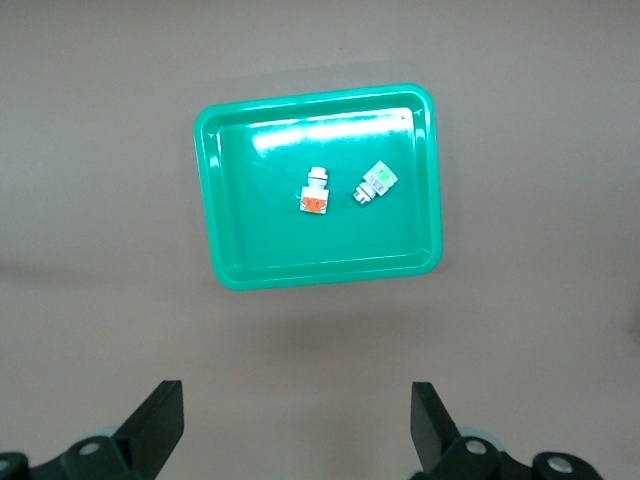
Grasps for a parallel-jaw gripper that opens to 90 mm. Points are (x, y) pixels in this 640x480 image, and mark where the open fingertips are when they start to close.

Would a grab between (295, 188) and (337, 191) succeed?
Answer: Yes

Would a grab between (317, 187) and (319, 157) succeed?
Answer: No

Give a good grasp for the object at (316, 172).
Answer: [[296, 189], [334, 190]]

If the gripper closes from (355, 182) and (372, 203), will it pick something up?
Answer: Yes

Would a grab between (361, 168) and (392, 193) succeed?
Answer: Yes

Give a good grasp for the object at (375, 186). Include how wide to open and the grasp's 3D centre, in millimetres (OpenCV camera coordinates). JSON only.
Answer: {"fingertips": [[358, 171], [386, 198]], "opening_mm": 56, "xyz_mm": [71, -85, 558]}

